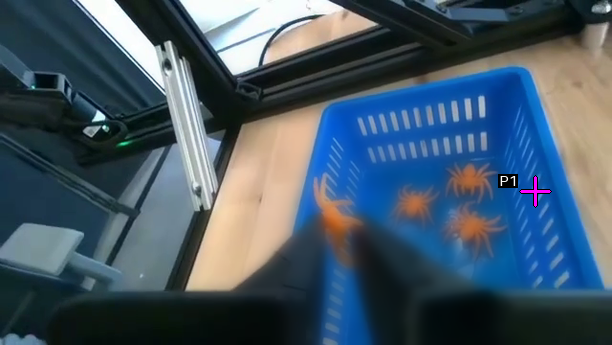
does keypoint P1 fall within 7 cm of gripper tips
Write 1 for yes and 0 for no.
0

